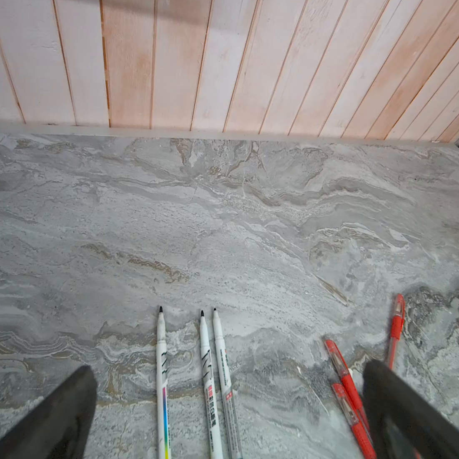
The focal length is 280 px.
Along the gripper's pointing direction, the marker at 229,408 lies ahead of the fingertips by 9.4 cm.
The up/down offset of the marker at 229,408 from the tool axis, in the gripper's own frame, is 17.8 cm down.
